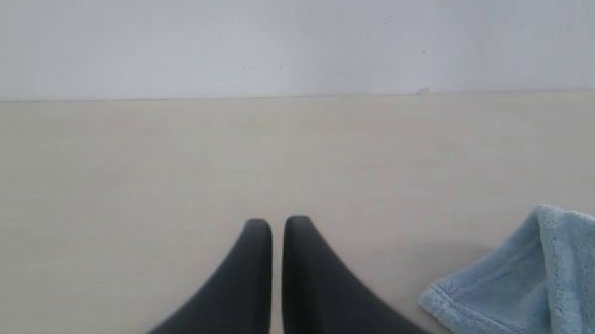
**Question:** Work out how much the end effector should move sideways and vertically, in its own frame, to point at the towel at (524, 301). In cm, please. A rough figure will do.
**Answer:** Right: 18 cm and down: 17 cm

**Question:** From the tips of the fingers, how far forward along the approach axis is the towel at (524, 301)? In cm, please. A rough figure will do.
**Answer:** 21 cm

